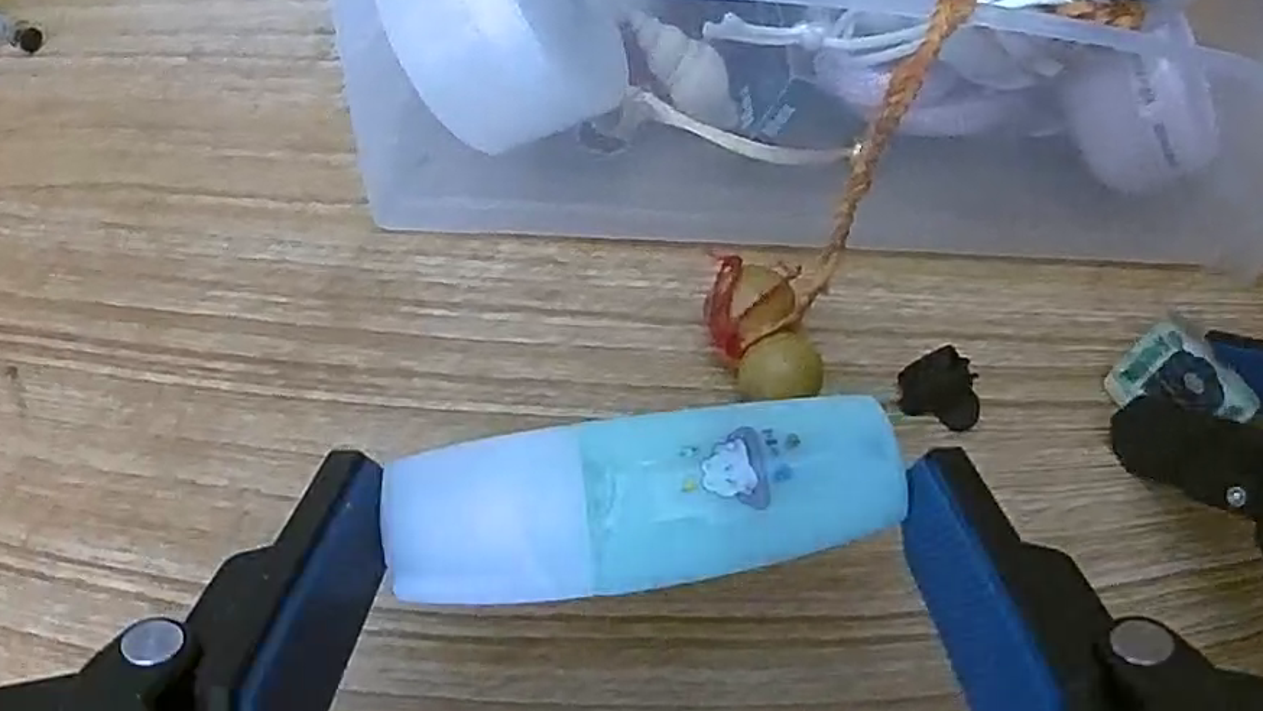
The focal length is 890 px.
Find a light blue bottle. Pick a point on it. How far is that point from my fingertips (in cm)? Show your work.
Where the fingertips would meet: pixel (648, 468), depth ≈ 13.1 cm
Light blue bottle: pixel (622, 505), depth ≈ 10.9 cm
Forward = object depth - fingertip depth = 10.9 - 13.1 = -2.2 cm
Right of the fingertips ≈ -0.3 cm
Down from the fingertips ≈ -0.1 cm
Distance = √(forward² + right² + down²) = √((-2.2)² + (-0.3)² + (-0.1)²) = 2.2 cm
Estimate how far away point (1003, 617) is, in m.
0.079
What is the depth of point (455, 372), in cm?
17.8
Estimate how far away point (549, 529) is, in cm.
10.7
